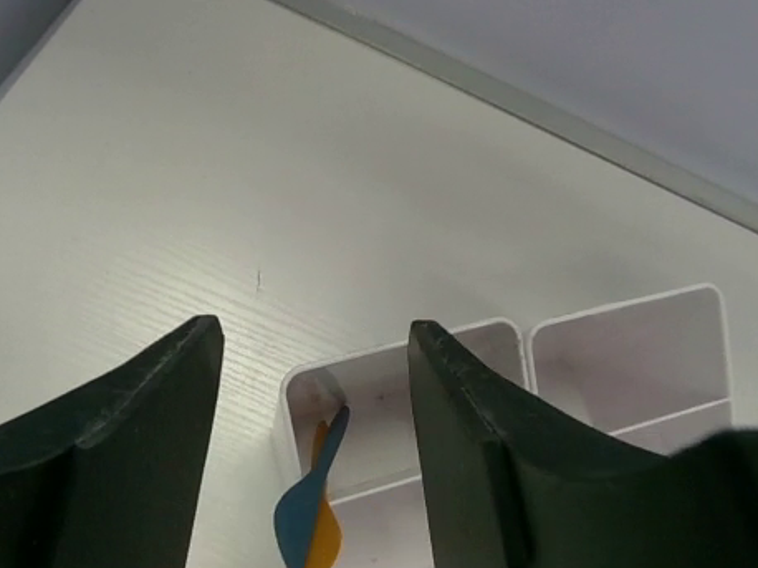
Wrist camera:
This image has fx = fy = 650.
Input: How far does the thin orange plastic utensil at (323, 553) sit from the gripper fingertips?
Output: 8.0 centimetres
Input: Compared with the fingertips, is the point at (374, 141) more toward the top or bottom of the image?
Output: top
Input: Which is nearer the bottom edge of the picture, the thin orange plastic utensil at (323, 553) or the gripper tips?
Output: the thin orange plastic utensil at (323, 553)
